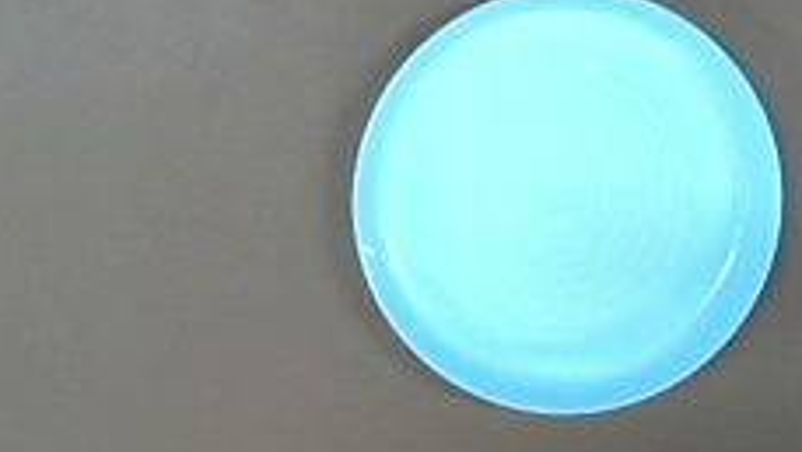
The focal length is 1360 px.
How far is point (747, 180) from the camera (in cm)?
59.2
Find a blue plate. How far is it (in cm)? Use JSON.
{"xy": [569, 166], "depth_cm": 59.9}
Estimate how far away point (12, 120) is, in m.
0.600
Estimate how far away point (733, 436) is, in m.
0.619
